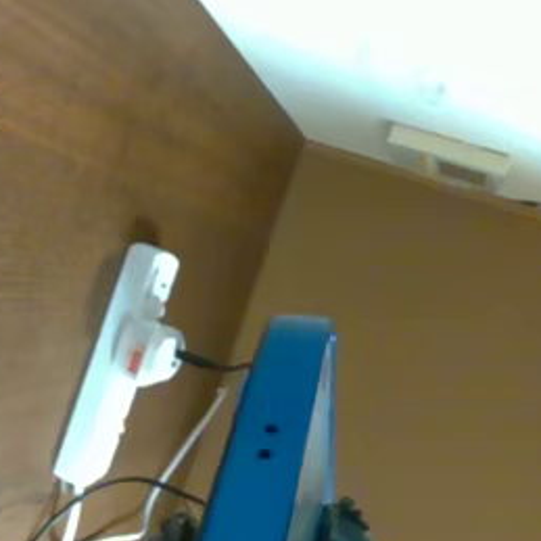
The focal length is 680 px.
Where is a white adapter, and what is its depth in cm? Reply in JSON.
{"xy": [132, 362], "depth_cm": 52.9}
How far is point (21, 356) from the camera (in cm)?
45.6
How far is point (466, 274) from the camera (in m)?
0.858
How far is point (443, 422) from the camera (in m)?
0.855
